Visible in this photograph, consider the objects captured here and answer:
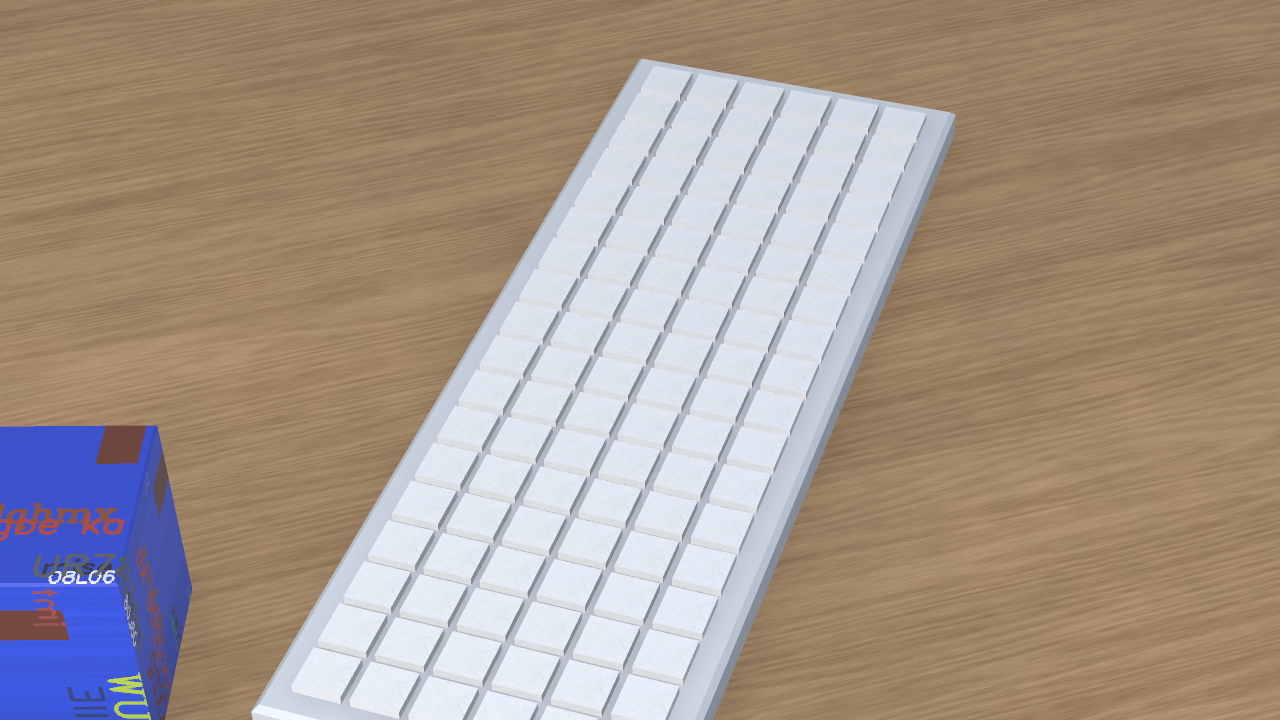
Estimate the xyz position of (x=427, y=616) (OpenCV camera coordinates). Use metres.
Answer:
(-0.065, 0.079, 0.752)

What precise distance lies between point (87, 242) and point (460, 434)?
0.648ft

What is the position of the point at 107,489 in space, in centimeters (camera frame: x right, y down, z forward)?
(-15.6, 3.8, 71.7)

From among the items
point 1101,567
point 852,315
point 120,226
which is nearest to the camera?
point 1101,567

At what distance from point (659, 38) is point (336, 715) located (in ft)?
1.271

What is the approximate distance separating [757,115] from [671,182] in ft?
0.175

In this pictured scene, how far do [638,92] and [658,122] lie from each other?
25 millimetres

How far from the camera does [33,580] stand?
690 millimetres

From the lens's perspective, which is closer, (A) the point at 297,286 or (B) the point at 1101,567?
(B) the point at 1101,567

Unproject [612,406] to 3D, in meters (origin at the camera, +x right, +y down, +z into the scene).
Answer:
(-0.009, 0.016, 0.822)

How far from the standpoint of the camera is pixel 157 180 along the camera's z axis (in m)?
0.951

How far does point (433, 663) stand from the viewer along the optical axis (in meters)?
0.742

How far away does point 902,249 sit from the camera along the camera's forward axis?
0.894 m

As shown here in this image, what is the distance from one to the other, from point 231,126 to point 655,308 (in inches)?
8.62

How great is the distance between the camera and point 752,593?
2.499 ft

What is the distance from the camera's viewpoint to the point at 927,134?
3.075ft

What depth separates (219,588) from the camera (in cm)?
78.7

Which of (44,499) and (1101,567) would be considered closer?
(44,499)

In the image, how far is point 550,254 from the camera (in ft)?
2.899

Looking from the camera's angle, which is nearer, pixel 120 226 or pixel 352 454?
pixel 352 454

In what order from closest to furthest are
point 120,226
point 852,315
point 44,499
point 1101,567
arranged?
point 44,499
point 1101,567
point 852,315
point 120,226

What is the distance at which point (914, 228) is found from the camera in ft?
2.987

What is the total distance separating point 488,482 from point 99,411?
151 mm
